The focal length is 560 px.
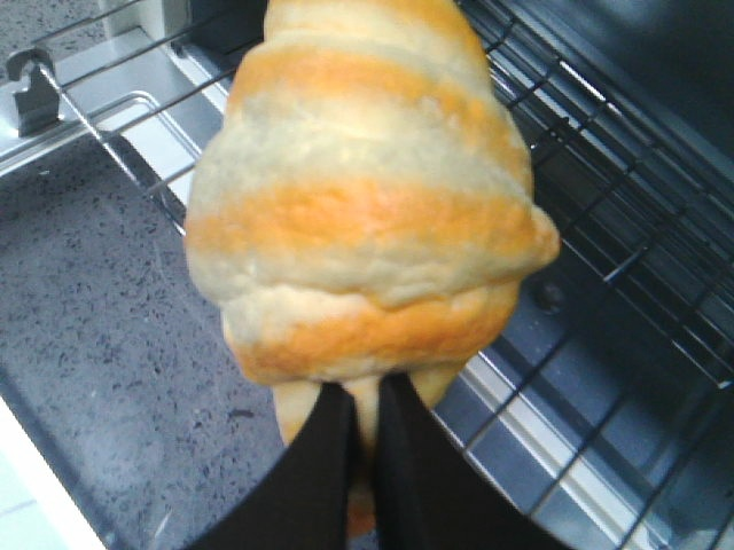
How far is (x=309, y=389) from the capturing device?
0.118 m

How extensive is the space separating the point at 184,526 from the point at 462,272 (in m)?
0.152

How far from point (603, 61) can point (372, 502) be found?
258 mm

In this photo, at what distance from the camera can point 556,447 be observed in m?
0.205

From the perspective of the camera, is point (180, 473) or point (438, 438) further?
point (180, 473)

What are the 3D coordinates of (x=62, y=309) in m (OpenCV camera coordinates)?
(-0.121, 0.018, 0.222)

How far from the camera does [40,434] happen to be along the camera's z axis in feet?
0.657

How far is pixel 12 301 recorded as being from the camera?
21.9 centimetres

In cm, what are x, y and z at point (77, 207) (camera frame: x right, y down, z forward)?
(-12.6, -2.4, 24.3)

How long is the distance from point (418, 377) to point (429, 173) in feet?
0.152

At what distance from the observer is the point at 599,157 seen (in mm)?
287

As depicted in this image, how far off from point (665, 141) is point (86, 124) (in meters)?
0.264

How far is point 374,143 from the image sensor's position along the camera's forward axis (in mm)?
108

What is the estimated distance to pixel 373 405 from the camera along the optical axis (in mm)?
109

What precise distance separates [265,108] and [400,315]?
0.052 metres

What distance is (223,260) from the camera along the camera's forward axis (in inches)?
4.66

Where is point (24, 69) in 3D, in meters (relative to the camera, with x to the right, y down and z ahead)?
(-0.132, -0.074, 0.215)

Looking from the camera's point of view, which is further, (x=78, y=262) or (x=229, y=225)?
(x=78, y=262)

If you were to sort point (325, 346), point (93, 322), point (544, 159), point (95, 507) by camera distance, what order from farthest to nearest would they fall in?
point (544, 159), point (93, 322), point (95, 507), point (325, 346)

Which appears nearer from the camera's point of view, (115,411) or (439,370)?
(439,370)

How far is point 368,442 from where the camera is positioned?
4.01 inches

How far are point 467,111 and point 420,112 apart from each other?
0.011 meters

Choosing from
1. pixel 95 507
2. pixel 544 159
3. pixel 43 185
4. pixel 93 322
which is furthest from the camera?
pixel 544 159
